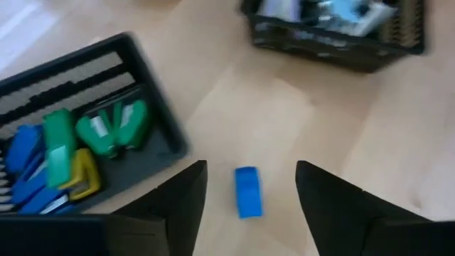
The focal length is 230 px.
The physical width of the blue stapler at column 27, row 144 comes out to 2.0 centimetres.
Tip to tip, the blue stapler at column 27, row 144 measures about 4.0 centimetres.
In camera coordinates, the blue stapler at column 27, row 144 has a depth of 18.0 centimetres.
From the lens, the black basket at column 364, row 54 is about 20.3 centimetres away.
